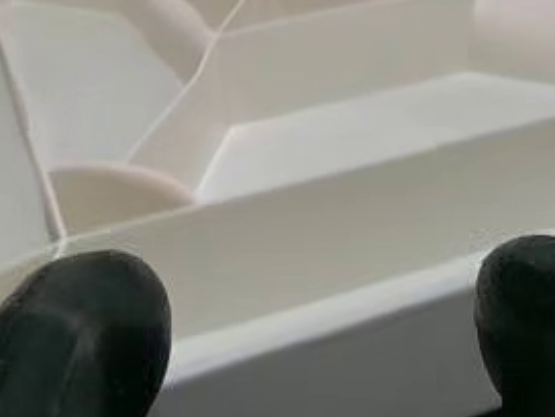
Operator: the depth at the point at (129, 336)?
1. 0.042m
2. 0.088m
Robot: 2
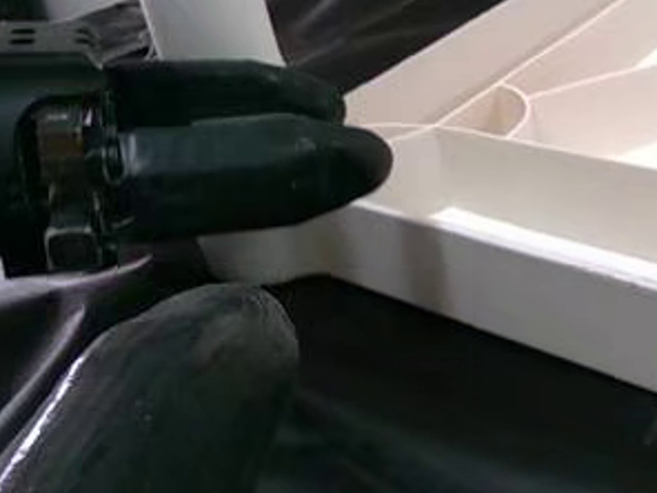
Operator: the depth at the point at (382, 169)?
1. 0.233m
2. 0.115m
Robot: 1
